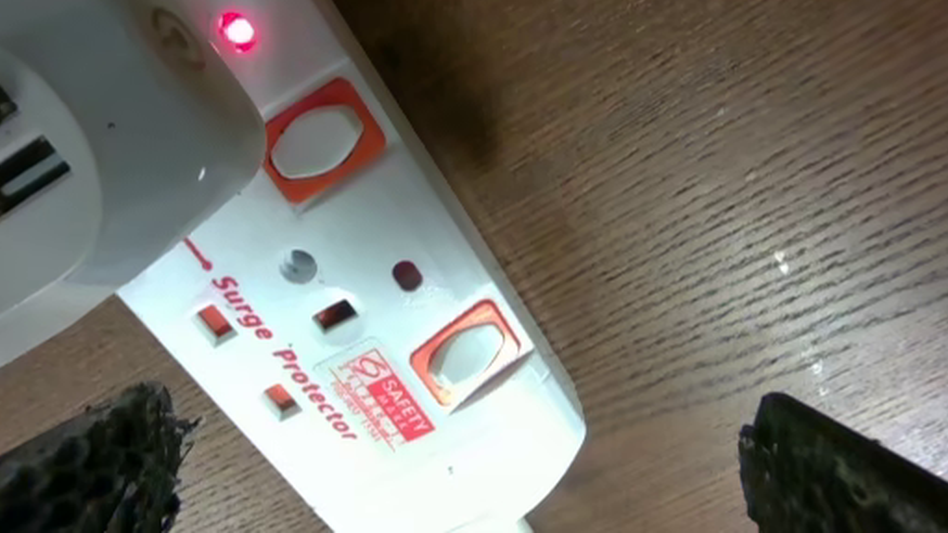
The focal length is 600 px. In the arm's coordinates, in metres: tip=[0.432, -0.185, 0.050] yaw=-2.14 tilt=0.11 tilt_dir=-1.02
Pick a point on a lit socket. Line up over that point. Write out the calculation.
Lit socket: at (381, 327)
Going straight down, the gripper lands at: (460, 315)
Offset right in the image ≈ -0.016 m
Offset up in the image ≈ -0.002 m
Image right, in the arm's axes = (cos(yaw), sin(yaw)) = (cos(-2.14), sin(-2.14)) = (-0.539, -0.842)
Image up, in the arm's axes = (-sin(yaw), cos(yaw)) = (0.842, -0.539)
Move = offset right × image right + offset up × image up = -0.016 × (-0.539, -0.842) + (-0.002) × (0.842, -0.539) = (0.007, 0.015) m
Target = tip + move = (0.432, -0.185) + (0.007, 0.015) = (0.439, -0.170) m
Length of the move = √(0.007² + 0.015²) = 0.017 m
Lined up already (within 0.02 m)? 0.017 < 0.02, so yes
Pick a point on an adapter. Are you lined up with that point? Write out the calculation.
Adapter: at (8, 182)
Going straight down, the gripper lands at: (460, 315)
Offset right in the image ≈ -0.058 m
Offset up in the image ≈ 0.040 m
Image right, in the arm's axes = (cos(yaw), sin(yaw)) = (cos(-2.14), sin(-2.14)) = (-0.539, -0.842)
Image up, in the arm's axes = (-sin(yaw), cos(yaw)) = (0.842, -0.539)
Move = offset right × image right + offset up × image up = -0.058 × (-0.539, -0.842) + 0.040 × (0.842, -0.539) = (0.065, 0.027) m
Target = tip + move = (0.432, -0.185) + (0.065, 0.027) = (0.497, -0.158) m
Length of the move = √(0.065² + 0.027²) = 0.070 m
Lined up (within 0.02 m)? 0.070 ≥ 0.02, so no
